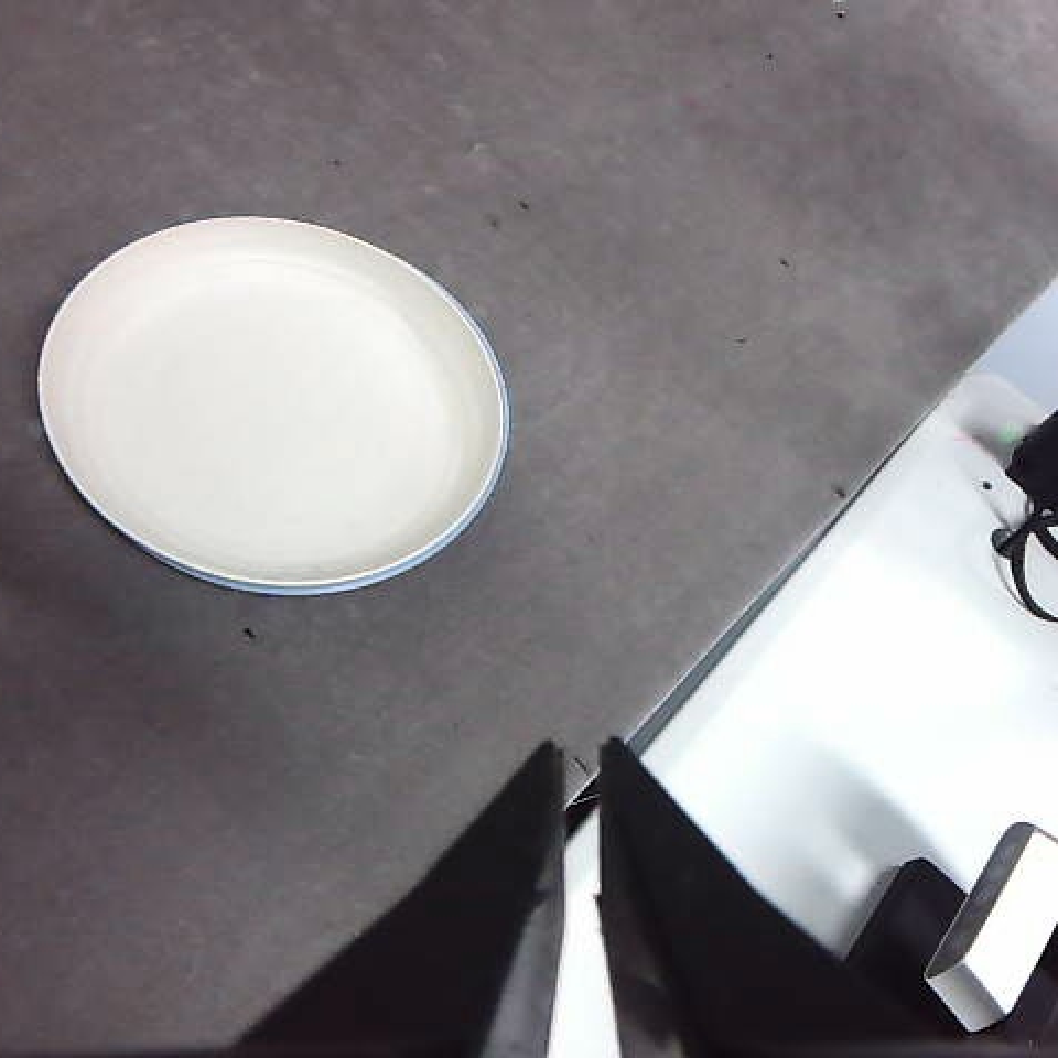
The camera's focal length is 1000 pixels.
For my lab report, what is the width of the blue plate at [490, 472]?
My estimate is 210 mm.
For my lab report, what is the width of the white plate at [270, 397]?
My estimate is 210 mm.
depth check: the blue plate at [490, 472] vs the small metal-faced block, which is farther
The blue plate is more distant.
